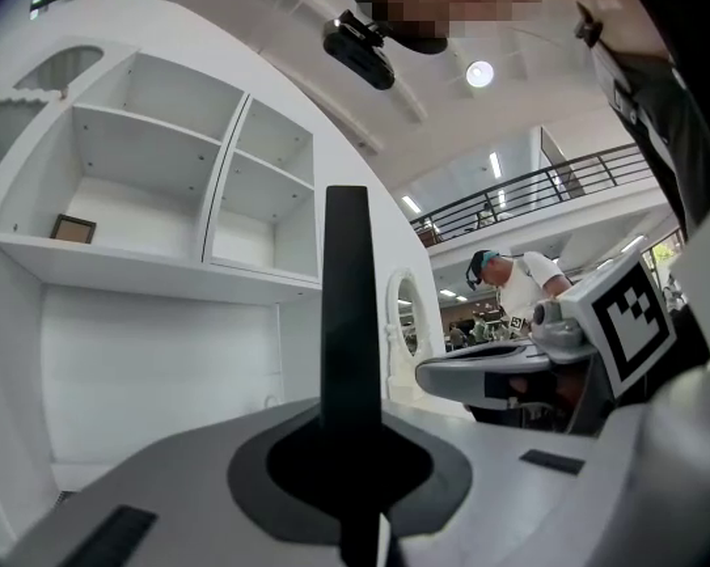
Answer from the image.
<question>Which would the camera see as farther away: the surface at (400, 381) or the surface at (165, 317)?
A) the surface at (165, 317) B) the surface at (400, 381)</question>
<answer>B</answer>
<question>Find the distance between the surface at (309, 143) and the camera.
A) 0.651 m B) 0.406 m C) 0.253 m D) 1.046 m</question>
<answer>A</answer>
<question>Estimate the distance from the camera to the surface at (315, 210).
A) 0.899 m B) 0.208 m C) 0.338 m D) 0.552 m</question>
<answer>D</answer>
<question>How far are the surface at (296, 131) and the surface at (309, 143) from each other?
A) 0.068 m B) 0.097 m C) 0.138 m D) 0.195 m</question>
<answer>A</answer>
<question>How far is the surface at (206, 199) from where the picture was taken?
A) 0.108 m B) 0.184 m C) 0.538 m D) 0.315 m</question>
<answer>D</answer>
